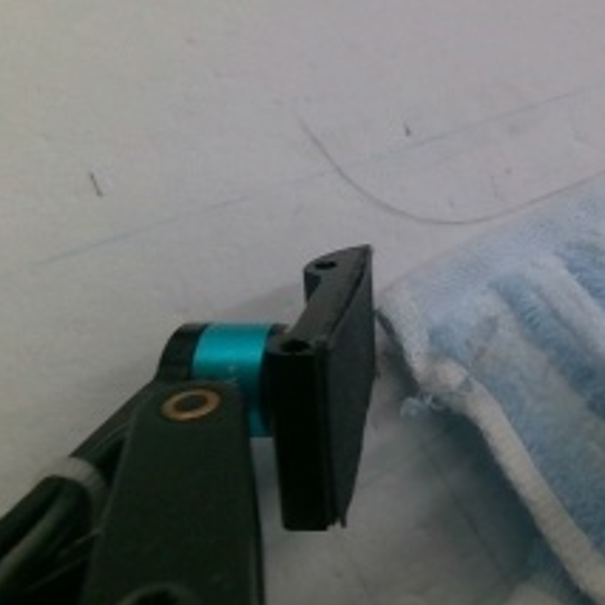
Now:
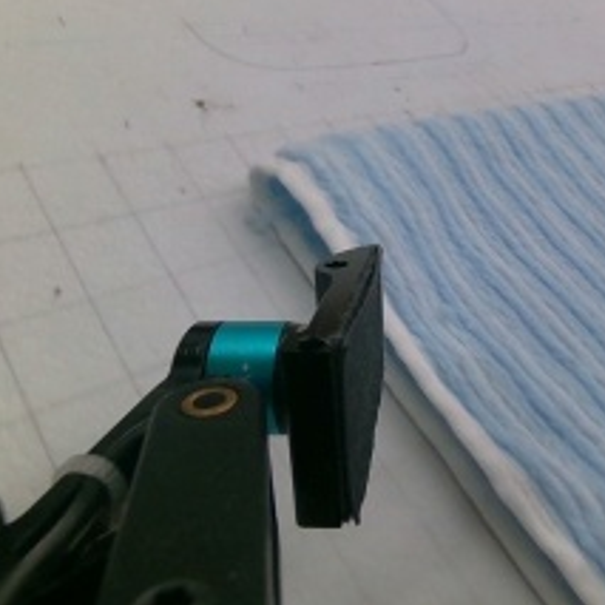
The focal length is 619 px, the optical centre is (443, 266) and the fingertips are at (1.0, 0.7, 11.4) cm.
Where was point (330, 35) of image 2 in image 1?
[538, 115]
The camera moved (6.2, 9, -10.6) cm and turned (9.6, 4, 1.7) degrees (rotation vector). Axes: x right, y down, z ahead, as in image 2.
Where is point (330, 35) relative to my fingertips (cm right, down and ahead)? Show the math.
In image 1: (538, 115)
Lens distortion: small
Without the rotation = (538, 115) rotated by (-9.6, -4, -1.7) degrees = (489, 220)
Parallax in y = 220 - 35 = 185 px
Pixels from centre = 220 - 266 = -46 px
Depth = (focal length · move down - pixels from centre · move ahead) / parallax = (619 · 9 - (-46) · (-10.6)) / 185 = (5571 - 487.6) / 185 = 5083.4 / 185 = 27.5 cm
Right of the camera = (x - centre x) · depth / focal length = (330 - 443) · 27.5 / 619 = -5.0 cm
Down from the camera = (y - centre y) · depth / focal length = (35 - 266) · 27.5 / 619 = -10.3 cm
From the fingertips = (right, down, depth) - fingertips = (-5.0, -10.3, 27.5) - (1.0, 0.7, 11.4) = (-6.0, -11.0, 16.1) cm
Is that point where the fingertips would close? no
